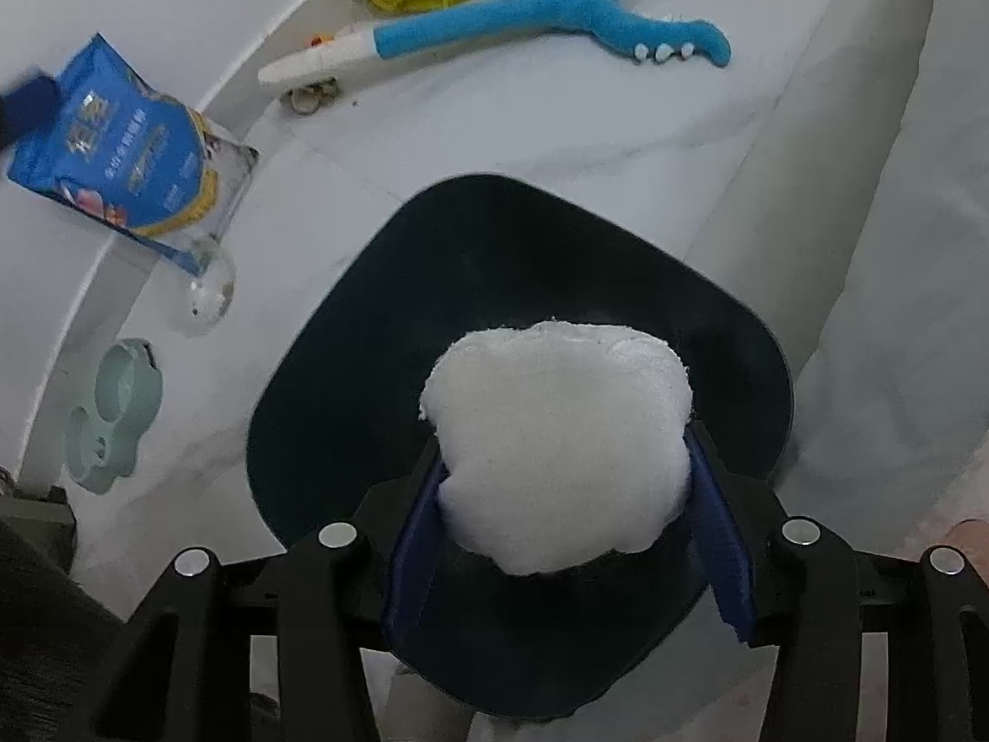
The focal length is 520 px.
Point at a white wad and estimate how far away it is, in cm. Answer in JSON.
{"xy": [559, 454], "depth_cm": 9.5}
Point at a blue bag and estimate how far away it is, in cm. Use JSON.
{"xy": [134, 151], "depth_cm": 47.4}
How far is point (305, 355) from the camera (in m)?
0.250
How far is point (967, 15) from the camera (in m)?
0.235
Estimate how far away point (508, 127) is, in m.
0.616
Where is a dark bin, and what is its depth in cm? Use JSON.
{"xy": [333, 389], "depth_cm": 26.9}
